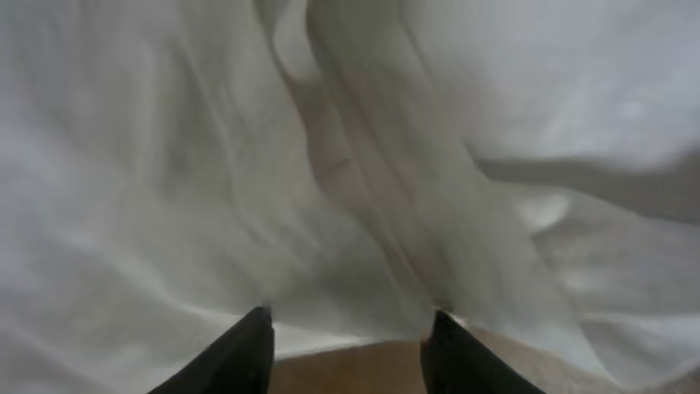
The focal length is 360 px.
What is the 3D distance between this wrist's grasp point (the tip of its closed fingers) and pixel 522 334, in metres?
0.052

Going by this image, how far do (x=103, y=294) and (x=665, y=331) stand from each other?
19.0 cm

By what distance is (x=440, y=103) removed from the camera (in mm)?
96

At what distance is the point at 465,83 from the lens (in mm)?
94

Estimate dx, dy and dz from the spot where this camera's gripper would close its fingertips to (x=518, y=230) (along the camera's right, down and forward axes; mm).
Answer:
(48, -25, 3)

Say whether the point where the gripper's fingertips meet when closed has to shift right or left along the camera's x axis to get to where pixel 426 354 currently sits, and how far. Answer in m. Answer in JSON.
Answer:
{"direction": "right", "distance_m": 0.021}

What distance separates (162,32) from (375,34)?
0.065 metres

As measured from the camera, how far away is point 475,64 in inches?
3.63

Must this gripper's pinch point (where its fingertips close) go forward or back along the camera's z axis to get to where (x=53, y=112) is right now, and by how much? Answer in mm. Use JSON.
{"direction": "forward", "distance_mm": 30}

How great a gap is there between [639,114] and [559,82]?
0.81 inches

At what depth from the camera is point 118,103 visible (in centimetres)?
11.7

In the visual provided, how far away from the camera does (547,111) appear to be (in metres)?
0.091

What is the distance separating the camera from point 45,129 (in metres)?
0.127

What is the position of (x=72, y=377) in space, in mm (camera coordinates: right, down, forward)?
(-124, 82, 159)

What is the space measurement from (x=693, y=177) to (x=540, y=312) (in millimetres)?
50

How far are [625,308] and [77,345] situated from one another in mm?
206

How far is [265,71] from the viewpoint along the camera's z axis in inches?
3.99

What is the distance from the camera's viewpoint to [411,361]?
0.370ft

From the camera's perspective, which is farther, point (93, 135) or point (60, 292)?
point (60, 292)

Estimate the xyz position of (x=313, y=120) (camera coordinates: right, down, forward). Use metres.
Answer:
(-0.010, -0.021, 0.101)

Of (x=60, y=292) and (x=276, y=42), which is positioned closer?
(x=276, y=42)

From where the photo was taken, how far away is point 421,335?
10.9 centimetres

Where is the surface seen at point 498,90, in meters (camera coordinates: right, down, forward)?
(0.040, -0.028, 0.093)

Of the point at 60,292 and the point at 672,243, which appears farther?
the point at 60,292

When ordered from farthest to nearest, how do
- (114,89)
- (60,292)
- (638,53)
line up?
(60,292), (114,89), (638,53)

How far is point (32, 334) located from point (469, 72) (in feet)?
0.689

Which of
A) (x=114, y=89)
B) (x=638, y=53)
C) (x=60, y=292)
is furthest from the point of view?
(x=60, y=292)
